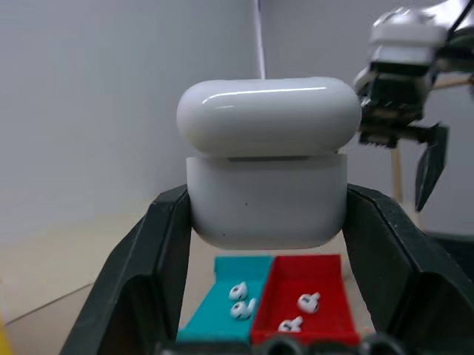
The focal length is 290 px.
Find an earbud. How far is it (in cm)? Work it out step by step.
Location: (308, 303)
Endpoints: (297, 303), (318, 303)
Apparent span = 318 - 297 = 21 px
Actual span ≈ 1.8 cm
Depth = focal length · actual span / apparent span = 290 · 1.8 / 21 = 24.9 cm
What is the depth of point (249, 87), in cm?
7.6
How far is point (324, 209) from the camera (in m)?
0.085
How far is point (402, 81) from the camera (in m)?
0.231
